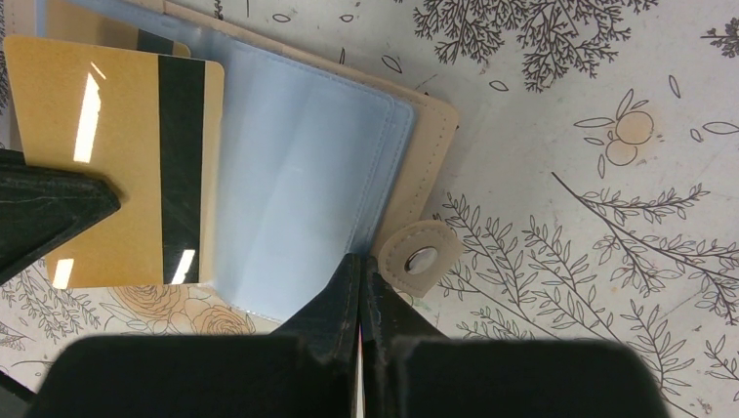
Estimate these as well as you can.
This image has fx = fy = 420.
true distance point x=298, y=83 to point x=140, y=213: 6.8 cm
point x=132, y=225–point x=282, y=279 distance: 5.5 cm
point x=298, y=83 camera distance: 13.4 cm
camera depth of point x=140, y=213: 14.0 cm
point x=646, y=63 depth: 11.7 cm
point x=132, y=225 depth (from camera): 14.1 cm
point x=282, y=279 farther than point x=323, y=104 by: 2.4 cm
